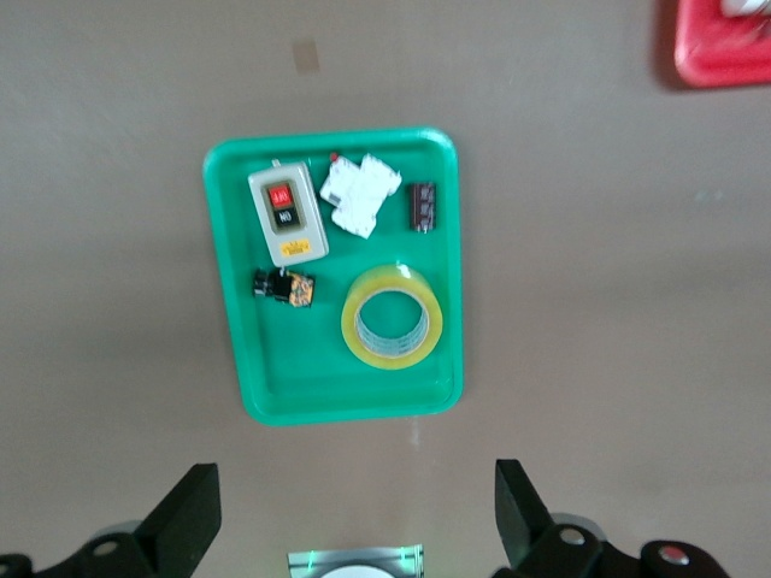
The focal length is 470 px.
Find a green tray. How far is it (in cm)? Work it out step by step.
Position in the image: (301, 376)
Endpoints: (328, 133), (348, 419)
Apparent size = √((348 − 328)² + (419 − 133)²) = 287 px
Real size ≈ 33.3 cm
Distance = focal length × real size ÷ apparent size = 470 × 33.3 ÷ 287 = 54.5 cm
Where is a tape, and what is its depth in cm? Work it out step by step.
Position in the image: (381, 352)
Endpoints: (374, 269), (406, 366)
Apparent size = √((406 − 374)² + (366 − 269)²) = 102 px
Real size ≈ 11.7 cm
Distance = focal length × real size ÷ apparent size = 470 × 11.7 ÷ 102 = 53.9 cm
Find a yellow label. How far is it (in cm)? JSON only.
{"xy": [293, 247], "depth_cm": 49.1}
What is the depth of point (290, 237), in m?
0.486
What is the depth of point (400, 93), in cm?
48.7
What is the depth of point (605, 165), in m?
0.519
